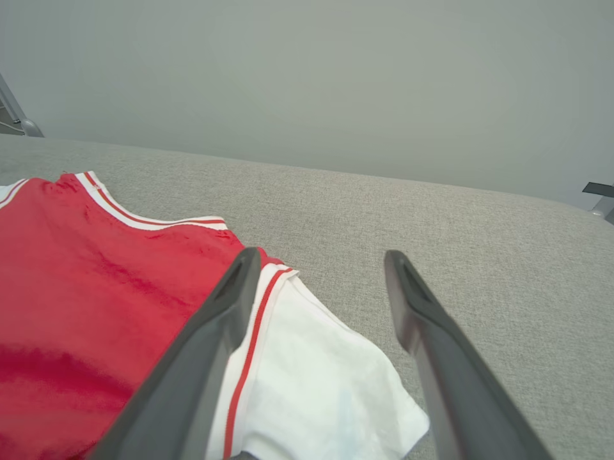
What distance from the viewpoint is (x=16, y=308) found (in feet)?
0.664

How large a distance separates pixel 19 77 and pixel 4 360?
2.384 feet

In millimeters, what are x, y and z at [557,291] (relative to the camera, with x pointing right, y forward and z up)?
(203, 249, -50)

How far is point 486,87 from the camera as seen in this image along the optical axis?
43.1 cm

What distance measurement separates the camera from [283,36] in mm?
453

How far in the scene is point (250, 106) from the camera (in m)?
0.541

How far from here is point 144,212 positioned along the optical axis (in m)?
0.294

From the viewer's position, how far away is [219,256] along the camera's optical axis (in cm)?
24.7

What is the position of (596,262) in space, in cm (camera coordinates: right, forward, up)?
(26.6, 28.0, -3.0)

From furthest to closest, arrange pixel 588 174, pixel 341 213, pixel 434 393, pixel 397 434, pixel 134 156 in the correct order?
pixel 588 174 > pixel 134 156 > pixel 341 213 > pixel 397 434 > pixel 434 393

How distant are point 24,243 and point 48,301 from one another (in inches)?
3.01

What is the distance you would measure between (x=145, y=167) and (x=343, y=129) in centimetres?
31.3

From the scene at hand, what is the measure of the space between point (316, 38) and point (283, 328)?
0.416 metres

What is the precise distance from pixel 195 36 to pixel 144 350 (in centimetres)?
48.3

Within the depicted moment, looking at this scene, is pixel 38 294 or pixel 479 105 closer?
pixel 38 294

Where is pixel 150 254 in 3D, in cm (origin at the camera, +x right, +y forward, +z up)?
(-12.2, 24.6, -1.9)

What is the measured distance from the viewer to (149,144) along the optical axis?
65.7cm

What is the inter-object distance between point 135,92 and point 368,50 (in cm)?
43.2

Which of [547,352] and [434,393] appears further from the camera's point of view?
[547,352]

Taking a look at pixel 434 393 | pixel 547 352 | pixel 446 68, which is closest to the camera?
pixel 434 393

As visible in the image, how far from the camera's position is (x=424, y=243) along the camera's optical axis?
27.9 centimetres

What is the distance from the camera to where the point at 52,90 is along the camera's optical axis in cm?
63.1
